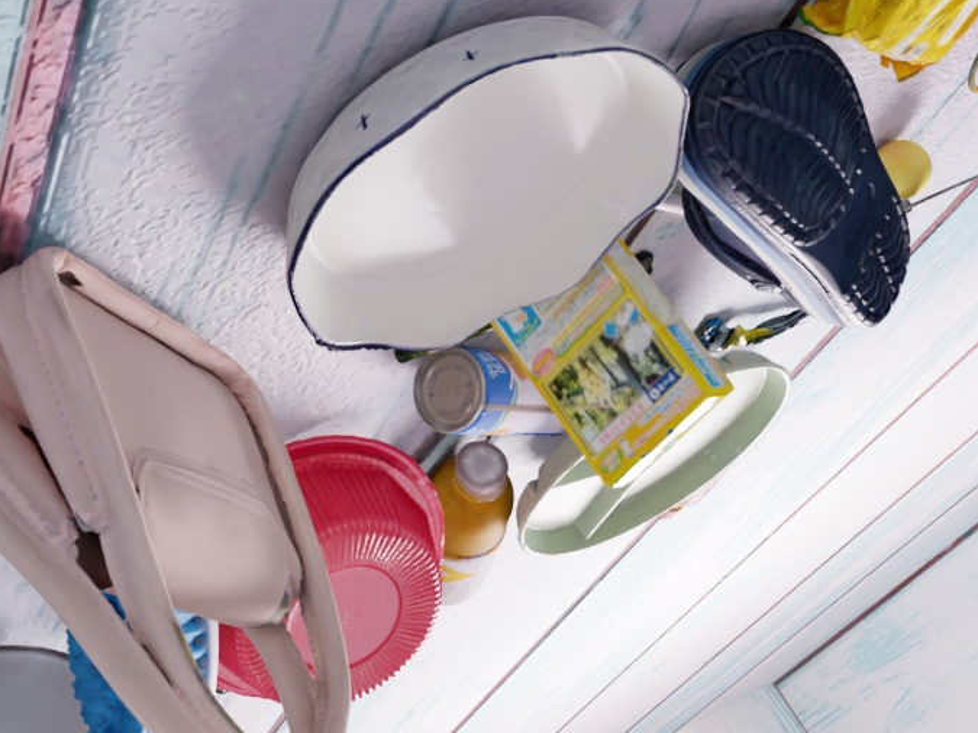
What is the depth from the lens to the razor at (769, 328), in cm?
105.3
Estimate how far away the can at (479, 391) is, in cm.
84.4
